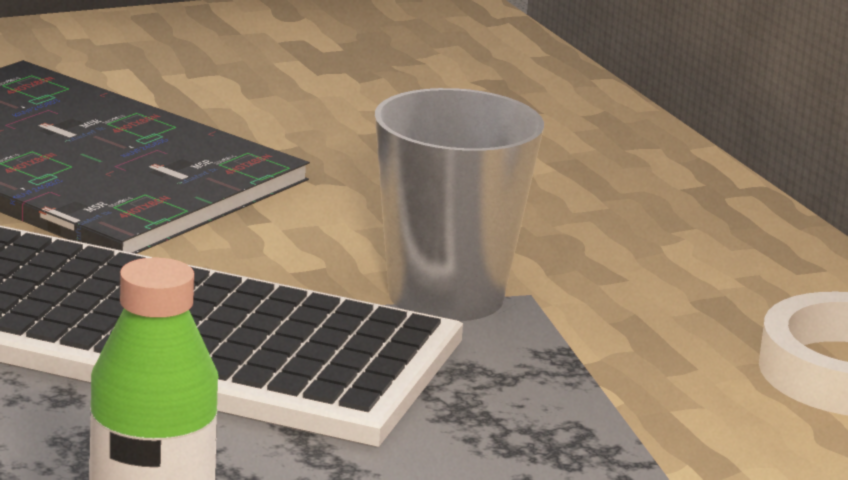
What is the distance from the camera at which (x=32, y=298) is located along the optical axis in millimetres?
1331

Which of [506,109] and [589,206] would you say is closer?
[506,109]

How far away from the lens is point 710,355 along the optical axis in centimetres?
135.9

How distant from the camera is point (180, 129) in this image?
1575 mm

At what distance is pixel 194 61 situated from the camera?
1722 mm

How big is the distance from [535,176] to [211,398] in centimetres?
55.3

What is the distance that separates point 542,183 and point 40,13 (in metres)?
0.430

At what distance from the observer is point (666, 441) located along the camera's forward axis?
4.156 ft

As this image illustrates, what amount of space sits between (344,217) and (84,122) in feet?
0.629

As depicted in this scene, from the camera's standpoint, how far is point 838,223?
1.637m

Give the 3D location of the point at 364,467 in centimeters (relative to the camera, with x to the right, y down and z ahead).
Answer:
(-2.9, 11.0, 122.2)

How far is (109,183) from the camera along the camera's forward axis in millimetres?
1490

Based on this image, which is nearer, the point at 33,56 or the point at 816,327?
the point at 816,327

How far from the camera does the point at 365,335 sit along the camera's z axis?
4.322 ft

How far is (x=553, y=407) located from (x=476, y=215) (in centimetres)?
11.7

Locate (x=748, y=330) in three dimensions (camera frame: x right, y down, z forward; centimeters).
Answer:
(17.8, 5.0, 139.1)

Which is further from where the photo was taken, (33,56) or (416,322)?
(33,56)
